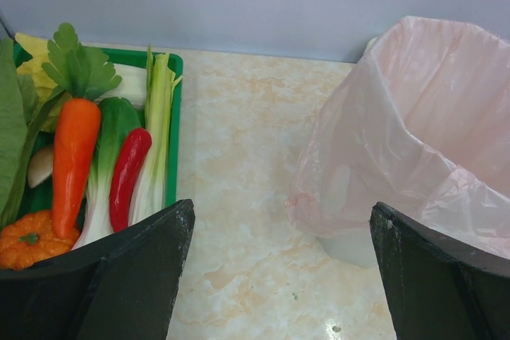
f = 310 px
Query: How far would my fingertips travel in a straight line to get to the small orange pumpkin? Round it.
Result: About 13 in.
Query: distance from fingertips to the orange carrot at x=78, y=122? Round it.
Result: About 13 in.
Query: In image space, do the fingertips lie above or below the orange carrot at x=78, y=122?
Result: Below.
